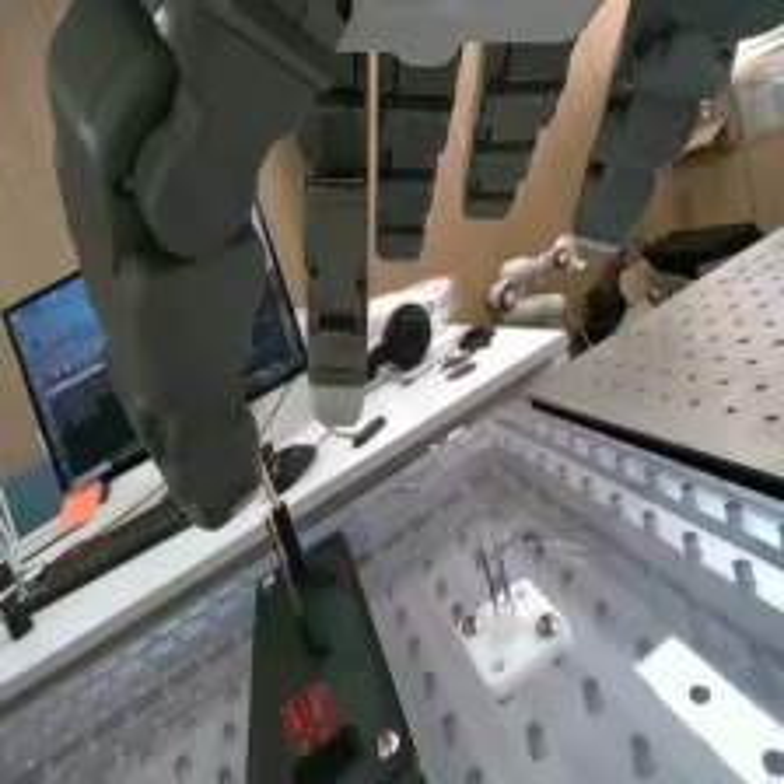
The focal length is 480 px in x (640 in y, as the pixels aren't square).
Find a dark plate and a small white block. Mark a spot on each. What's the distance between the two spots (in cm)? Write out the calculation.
Dark plate: pixel (358, 614), depth: about 26.7 cm
Small white block: pixel (512, 642), depth: about 20.1 cm
Gap across the image: about 7.1 cm
Depth gap = 26.7 - 20.1 = 6.6 cm
Distance = sqrt(gap across the image^2 + depth gap^2) = sqrt(7.1^2 + 6.6^2) = 9.7 cm
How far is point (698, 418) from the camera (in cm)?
29.1
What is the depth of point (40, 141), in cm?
228.0
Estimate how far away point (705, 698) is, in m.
0.157
